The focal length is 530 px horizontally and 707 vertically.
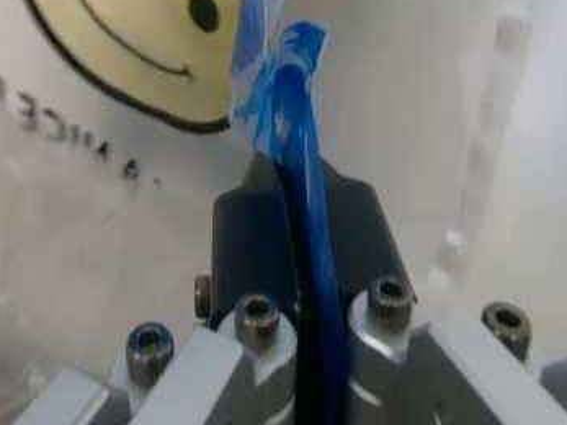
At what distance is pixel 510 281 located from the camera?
1.136 ft

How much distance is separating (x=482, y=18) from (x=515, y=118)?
4.0 centimetres

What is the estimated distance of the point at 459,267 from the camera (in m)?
0.314

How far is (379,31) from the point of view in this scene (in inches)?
12.00

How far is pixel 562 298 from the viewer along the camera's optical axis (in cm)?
33.9

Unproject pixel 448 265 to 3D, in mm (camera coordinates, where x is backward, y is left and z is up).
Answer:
(-318, -93, -22)

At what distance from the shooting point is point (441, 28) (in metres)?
0.278

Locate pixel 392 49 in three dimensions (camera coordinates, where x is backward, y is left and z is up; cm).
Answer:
(-30.2, -6.0, 6.9)

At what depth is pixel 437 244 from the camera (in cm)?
31.8

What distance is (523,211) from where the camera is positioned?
1.076 feet

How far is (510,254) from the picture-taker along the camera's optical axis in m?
0.340

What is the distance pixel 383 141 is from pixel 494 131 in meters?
0.066

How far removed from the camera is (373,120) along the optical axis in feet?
1.062

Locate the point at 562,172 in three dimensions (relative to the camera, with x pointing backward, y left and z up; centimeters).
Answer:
(-31.1, -15.4, 1.7)
